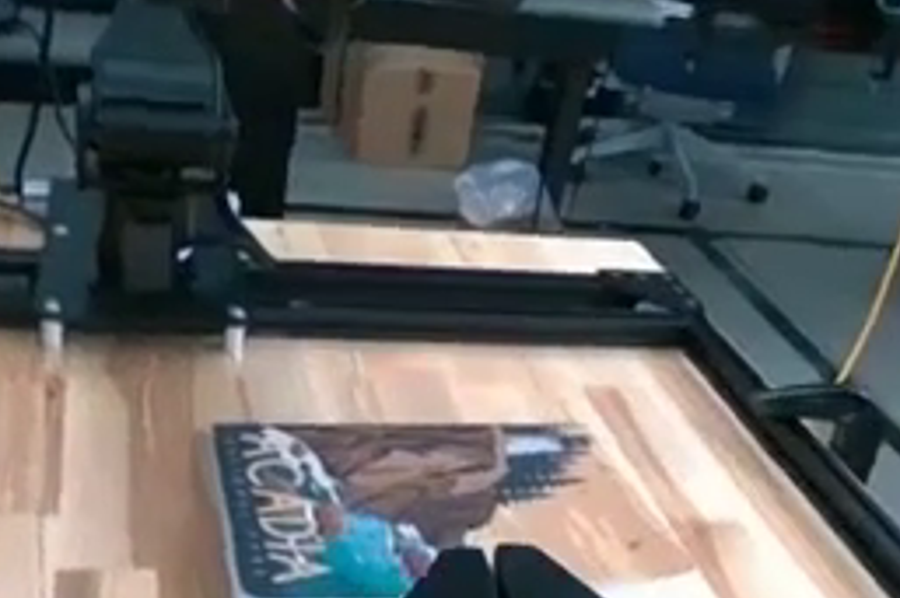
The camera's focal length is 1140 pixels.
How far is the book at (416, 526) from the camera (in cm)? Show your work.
Real size ≈ 22.4 cm
Endpoints: (225, 526), (663, 526)
Apparent size = 663 − 225 = 438 px
Depth = focal length × real size ÷ apparent size = 1140 × 22.4 ÷ 438 = 58.3 cm
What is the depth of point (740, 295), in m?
2.936
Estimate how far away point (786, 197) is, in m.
3.639
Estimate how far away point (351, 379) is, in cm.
67.0
